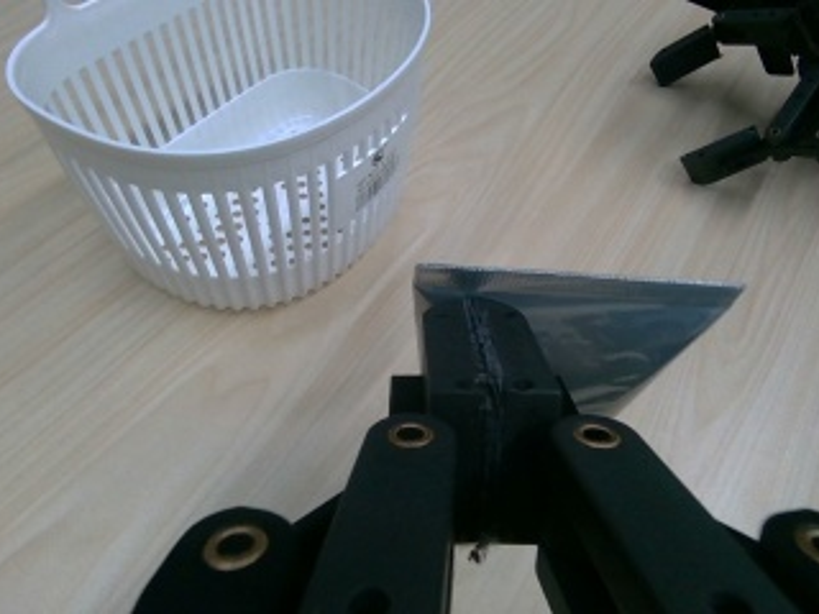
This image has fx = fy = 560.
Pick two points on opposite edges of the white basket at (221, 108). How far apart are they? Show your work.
True size: about 12.8 cm
Edge pixels: (57, 154), (405, 154)
Size in the image = 405 - 57 = 348 px
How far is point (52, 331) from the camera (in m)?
0.240
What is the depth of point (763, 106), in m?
0.382
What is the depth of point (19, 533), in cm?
19.6
